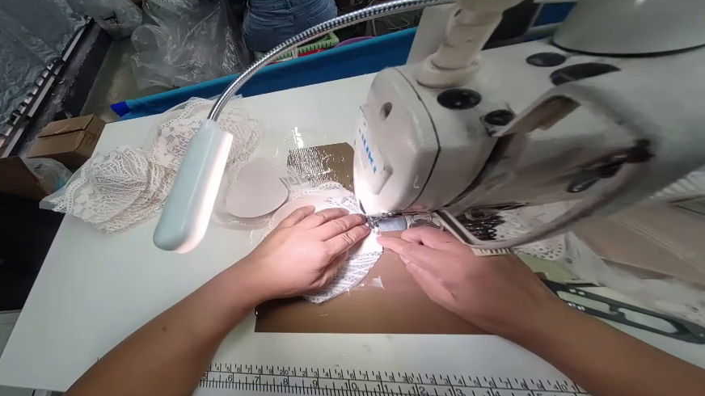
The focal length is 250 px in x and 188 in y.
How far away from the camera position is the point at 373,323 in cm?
25.8

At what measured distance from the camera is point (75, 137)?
98.5 cm

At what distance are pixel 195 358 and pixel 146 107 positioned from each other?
58.8cm

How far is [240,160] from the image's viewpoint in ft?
1.076

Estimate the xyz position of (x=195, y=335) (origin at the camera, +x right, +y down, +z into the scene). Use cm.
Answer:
(-12.6, 15.4, 18.6)

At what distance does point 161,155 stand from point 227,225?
0.539 feet

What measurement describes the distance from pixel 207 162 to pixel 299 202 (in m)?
0.208

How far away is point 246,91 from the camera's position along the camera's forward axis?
15.75 inches

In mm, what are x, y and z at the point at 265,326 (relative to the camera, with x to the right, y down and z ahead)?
(-84, 170, 245)

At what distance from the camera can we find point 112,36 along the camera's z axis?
5.341 feet

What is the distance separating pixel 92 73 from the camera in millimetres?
1433

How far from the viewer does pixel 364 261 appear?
288 mm

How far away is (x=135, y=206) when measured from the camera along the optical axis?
0.270 m

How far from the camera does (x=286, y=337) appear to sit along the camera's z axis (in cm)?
24.3

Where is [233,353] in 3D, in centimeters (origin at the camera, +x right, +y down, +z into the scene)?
(-11.2, 20.2, 23.0)
